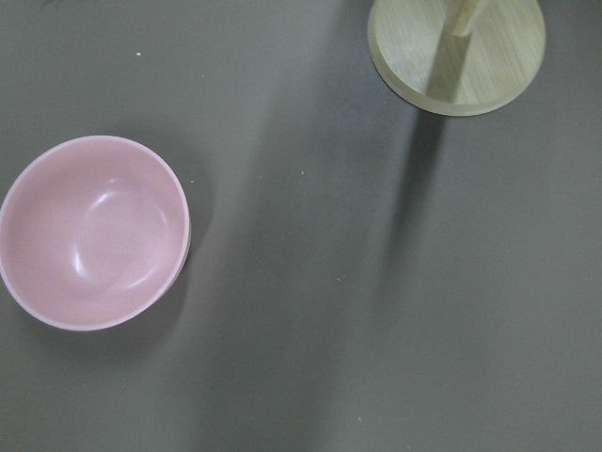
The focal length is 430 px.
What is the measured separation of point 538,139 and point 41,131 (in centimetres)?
42.3

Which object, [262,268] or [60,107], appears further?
[60,107]

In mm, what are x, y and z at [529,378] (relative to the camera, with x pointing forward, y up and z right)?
(326, -115, 171)

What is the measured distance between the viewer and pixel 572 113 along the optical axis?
36.6cm

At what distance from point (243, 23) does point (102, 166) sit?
17.7cm

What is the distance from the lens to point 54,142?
0.37m

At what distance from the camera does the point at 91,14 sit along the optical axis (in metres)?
0.40

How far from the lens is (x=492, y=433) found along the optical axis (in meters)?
0.32

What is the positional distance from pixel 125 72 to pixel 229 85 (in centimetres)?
9.3

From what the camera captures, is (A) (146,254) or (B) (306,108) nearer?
(A) (146,254)

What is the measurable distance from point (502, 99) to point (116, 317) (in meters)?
0.35

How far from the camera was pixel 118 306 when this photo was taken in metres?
0.32

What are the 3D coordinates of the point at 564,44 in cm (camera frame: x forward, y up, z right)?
(37.9, 15.7, 23.0)

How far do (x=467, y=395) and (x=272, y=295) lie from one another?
165 millimetres

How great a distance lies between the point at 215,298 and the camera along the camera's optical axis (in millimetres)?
344

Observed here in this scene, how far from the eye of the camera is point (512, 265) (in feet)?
1.12

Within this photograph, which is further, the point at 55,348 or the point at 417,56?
the point at 417,56

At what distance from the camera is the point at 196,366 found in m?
0.33

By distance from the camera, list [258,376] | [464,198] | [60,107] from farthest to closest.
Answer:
[60,107]
[464,198]
[258,376]

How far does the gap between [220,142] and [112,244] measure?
0.396 ft

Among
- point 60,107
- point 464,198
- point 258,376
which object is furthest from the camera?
point 60,107

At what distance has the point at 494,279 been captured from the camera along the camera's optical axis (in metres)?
0.34

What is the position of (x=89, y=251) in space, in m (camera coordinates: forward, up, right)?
(0.347, -0.022, -0.169)
